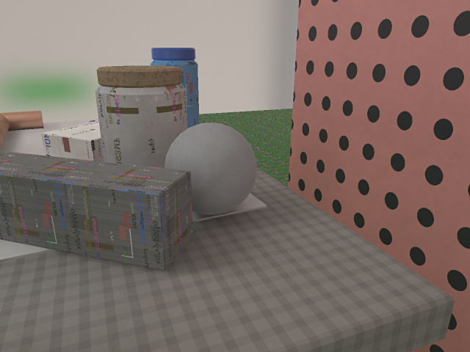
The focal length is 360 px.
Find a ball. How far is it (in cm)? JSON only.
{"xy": [214, 166], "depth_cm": 22.8}
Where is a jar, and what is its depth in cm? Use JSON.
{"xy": [139, 113], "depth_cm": 29.7}
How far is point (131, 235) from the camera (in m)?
0.195
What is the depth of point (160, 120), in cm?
30.5
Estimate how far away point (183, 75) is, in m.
0.448
